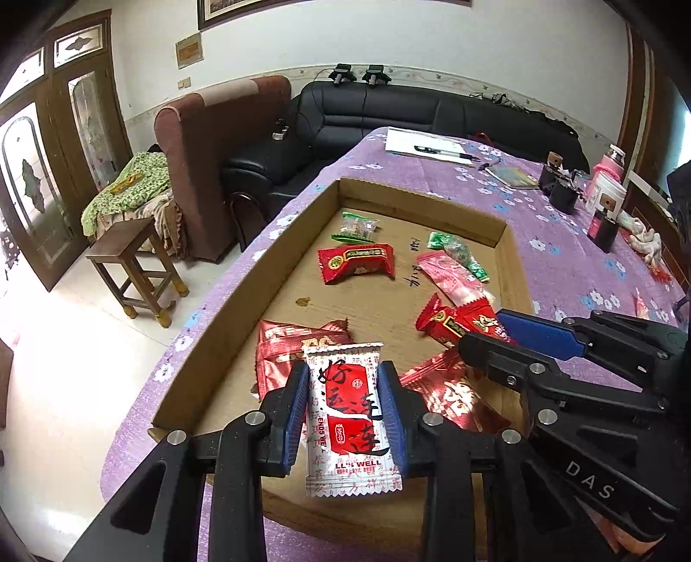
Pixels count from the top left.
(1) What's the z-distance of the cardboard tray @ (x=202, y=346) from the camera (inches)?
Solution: 5.6 inches
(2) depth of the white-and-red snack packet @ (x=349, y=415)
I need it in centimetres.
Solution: 10.4 centimetres
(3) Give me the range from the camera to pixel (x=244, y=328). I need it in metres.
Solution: 0.179 metres
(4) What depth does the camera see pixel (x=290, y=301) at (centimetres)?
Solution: 20.7 centimetres
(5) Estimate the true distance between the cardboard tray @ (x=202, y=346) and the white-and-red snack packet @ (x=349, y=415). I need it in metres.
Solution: 0.097 metres
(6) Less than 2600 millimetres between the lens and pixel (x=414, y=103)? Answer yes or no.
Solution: yes
